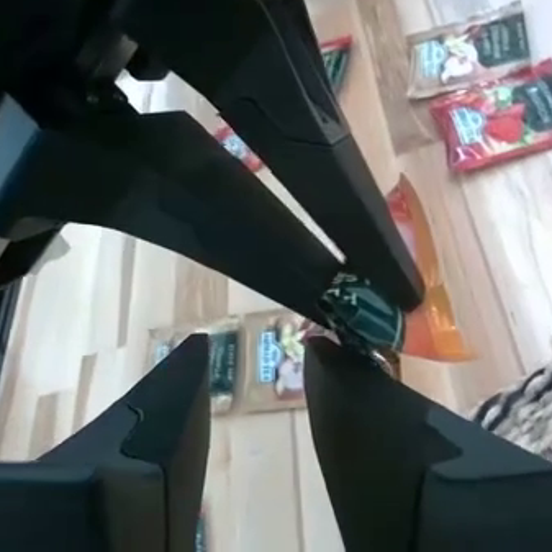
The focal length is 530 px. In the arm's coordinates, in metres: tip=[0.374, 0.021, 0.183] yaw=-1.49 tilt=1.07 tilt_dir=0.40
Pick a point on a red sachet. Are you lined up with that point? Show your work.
Red sachet: pixel (510, 118)
Spot straight below the gripper: (438, 514)
Gap right in the picture ≈ 0.096 m
Gap up in the picture ≈ 0.214 m
Picture right, in the arm's axes = (cos(yaw), sin(yaw)) = (cos(-1.49), sin(-1.49)) = (0.081, -0.997)
Picture up, in the arm's axes = (-sin(yaw), cos(yaw)) = (0.997, 0.081)
Move = gap right · picture right + gap up · picture up = 0.096 · (0.081, -0.997) + 0.214 · (0.997, 0.081) = (0.221, -0.078) m
New position = tip + move = (0.374, 0.021) + (0.221, -0.078) = (0.595, -0.057) m
Length of the move = √(0.221² + (-0.078)²) = 0.234 m
Lined up (within 0.02 m)? 0.234 ≥ 0.02, so no
